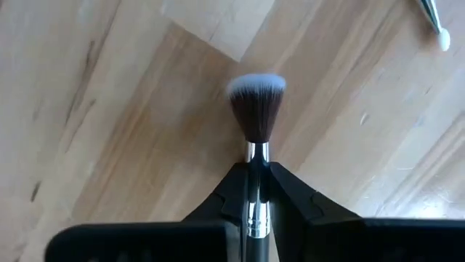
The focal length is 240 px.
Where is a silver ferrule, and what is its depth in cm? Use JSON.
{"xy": [256, 148], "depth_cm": 9.7}
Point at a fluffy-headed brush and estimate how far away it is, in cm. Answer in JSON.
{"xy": [256, 89], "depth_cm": 9.0}
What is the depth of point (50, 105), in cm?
9.7
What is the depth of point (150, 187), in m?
0.108
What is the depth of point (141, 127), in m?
0.102
